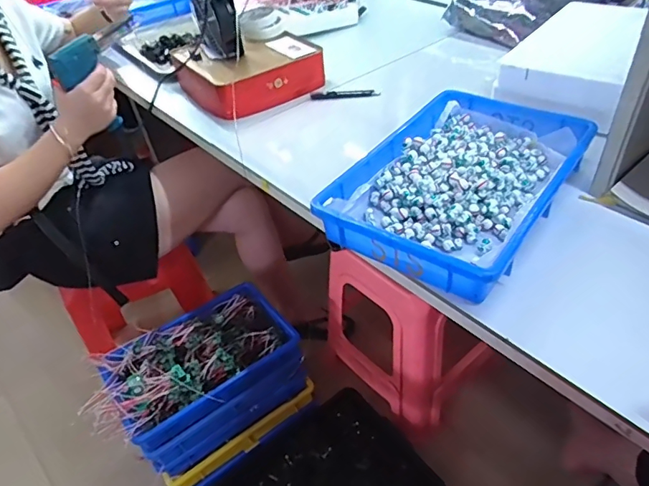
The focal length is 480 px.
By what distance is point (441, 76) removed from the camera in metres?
1.20

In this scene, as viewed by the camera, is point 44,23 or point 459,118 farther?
point 44,23

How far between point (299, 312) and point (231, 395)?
1.521 ft

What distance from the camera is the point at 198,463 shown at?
3.345 ft

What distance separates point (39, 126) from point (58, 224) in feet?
0.60

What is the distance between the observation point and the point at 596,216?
23.76 inches

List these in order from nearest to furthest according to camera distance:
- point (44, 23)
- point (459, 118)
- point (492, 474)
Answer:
point (459, 118)
point (44, 23)
point (492, 474)

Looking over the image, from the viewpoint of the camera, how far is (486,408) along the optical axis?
3.807 ft

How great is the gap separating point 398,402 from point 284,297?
44.8 centimetres

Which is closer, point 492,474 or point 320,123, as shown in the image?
point 320,123

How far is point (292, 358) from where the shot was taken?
1.00m

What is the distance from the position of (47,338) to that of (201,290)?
616 millimetres

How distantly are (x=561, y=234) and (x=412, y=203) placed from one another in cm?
19.3

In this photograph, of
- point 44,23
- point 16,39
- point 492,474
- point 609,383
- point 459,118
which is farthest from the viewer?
point 492,474

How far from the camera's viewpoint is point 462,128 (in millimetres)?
738

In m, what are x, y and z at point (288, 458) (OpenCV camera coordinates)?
(-0.083, 0.506, 1.117)

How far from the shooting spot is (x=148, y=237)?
1.05 meters

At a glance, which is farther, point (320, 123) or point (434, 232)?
point (320, 123)

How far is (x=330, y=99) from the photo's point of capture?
0.93 metres

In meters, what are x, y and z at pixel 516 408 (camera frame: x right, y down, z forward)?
(0.468, 0.402, 1.131)

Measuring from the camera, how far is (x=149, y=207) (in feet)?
3.37

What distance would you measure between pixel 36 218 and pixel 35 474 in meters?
0.72

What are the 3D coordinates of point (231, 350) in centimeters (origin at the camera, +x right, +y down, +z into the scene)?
(-19.7, 23.1, 103.0)
